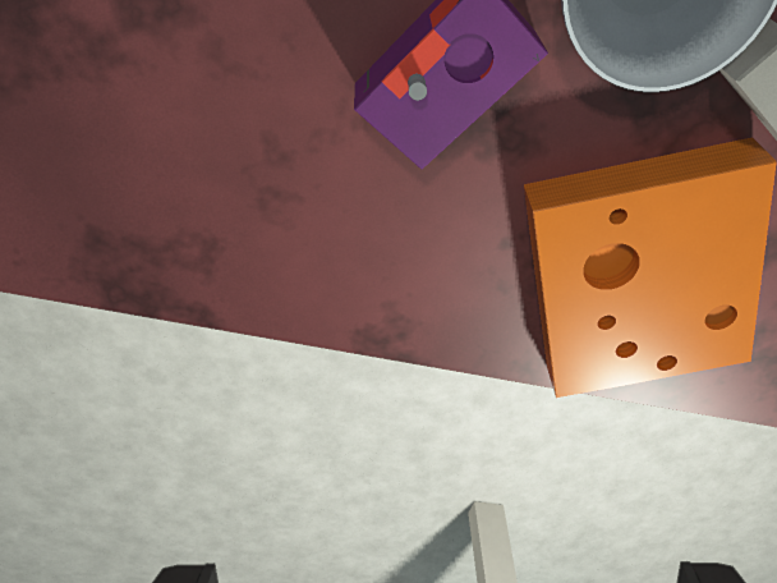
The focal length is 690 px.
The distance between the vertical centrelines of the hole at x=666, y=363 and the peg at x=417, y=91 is 21.4 cm.
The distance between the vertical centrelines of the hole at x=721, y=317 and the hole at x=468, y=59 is 19.8 cm.
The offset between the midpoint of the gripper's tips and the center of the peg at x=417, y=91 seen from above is 1.7 cm.
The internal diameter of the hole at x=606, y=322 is 1.0 cm.
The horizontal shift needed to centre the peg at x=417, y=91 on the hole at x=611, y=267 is 13.5 cm.
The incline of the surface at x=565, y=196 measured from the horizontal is 90°.
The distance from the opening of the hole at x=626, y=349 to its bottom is 0.8 cm.
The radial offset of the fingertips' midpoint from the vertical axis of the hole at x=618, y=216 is 11.1 cm.
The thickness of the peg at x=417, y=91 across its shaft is 0.7 cm.
